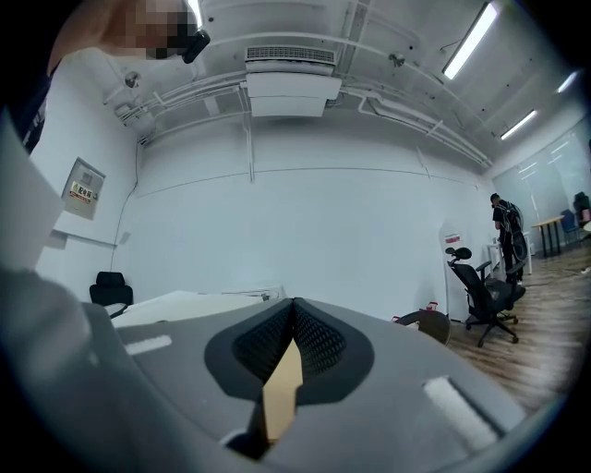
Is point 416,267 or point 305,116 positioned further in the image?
point 305,116

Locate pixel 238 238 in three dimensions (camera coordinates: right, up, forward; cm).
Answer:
(-53.6, -6.0, 126.1)

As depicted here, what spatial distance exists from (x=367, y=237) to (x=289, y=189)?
0.941m

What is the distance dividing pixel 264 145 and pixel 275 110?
454 millimetres

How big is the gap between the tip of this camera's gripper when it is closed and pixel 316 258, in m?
1.195

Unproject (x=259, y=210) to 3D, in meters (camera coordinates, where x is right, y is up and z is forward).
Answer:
(-0.348, 0.218, 1.331)

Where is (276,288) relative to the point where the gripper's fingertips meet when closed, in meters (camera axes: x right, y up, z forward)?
(-0.122, -0.329, 0.798)

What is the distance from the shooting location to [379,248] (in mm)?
1332

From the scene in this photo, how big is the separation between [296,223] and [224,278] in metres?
0.857

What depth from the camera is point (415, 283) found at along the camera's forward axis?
1275mm

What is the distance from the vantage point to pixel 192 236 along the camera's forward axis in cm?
123.2

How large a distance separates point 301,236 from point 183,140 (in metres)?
2.115

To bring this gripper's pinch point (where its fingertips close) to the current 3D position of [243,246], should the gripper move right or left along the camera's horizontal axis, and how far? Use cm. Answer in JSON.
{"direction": "left", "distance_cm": 47.9}

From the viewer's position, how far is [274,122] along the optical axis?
1603 millimetres

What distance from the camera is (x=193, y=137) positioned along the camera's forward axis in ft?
4.775

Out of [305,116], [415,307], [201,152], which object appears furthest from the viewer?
[305,116]

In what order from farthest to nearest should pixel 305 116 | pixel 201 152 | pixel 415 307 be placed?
pixel 305 116 → pixel 201 152 → pixel 415 307

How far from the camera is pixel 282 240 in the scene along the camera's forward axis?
1.285 m

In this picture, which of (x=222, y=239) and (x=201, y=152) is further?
(x=201, y=152)

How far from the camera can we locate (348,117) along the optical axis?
1731mm

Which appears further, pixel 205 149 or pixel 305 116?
pixel 305 116

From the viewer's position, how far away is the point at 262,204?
134.5cm

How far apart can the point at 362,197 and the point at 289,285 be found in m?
1.205

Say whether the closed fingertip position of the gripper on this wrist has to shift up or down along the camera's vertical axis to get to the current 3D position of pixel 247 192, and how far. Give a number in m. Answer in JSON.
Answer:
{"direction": "up", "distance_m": 0.461}

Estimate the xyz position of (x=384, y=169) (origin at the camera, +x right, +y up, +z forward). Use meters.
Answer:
(1.168, 0.826, 1.561)

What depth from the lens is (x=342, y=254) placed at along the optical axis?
50.92 inches

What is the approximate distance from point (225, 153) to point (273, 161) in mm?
602
